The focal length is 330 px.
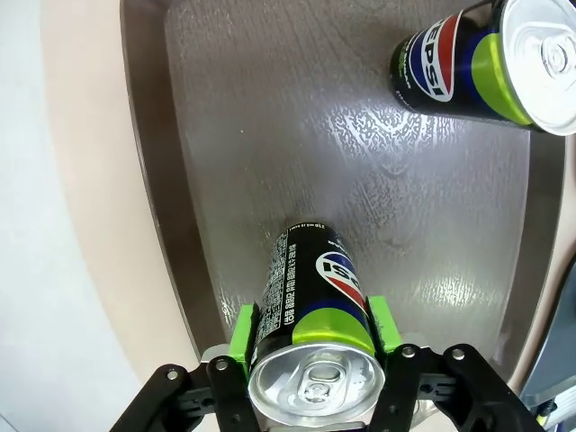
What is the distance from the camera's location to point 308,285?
0.138 metres

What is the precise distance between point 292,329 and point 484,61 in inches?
4.42

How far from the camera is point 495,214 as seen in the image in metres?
0.212

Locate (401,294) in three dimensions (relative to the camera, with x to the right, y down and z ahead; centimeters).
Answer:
(8.8, 5.7, 23.6)

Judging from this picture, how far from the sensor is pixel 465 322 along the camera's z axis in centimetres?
24.8

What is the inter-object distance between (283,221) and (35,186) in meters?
0.208

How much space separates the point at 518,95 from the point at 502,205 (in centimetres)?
16.7

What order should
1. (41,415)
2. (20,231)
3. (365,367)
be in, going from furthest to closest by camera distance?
(41,415)
(20,231)
(365,367)

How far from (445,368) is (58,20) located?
0.305m

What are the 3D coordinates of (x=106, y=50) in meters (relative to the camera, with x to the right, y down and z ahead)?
(-0.122, -0.115, 0.176)

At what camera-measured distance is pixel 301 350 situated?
10.6cm

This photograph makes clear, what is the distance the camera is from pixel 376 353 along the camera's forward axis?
11.1 cm

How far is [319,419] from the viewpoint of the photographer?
113 mm

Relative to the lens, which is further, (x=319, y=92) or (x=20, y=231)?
(x=20, y=231)

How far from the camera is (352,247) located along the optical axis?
222 millimetres

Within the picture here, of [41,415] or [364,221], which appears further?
[41,415]

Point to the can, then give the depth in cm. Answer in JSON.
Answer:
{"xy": [310, 297], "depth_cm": 12.9}

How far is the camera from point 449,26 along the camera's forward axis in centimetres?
10.0
